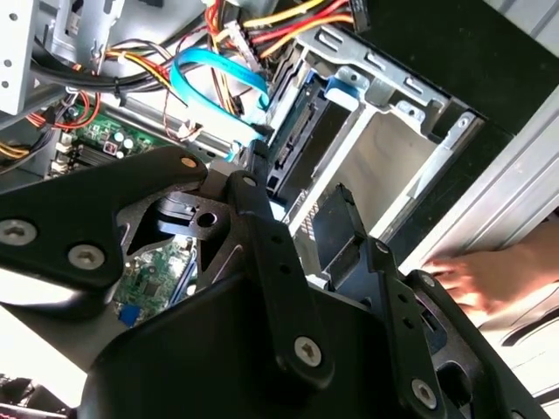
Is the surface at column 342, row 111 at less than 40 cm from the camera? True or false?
True
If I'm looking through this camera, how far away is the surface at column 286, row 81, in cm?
The camera is 21.3 cm from the surface at column 286, row 81.
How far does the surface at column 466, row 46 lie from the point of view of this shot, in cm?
Its depth is about 14.5 cm.
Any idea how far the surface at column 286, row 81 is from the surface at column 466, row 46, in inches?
4.0 in
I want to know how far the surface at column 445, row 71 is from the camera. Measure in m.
It's 0.149 m away.
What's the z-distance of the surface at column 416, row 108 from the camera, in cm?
The depth is 17.3 cm.
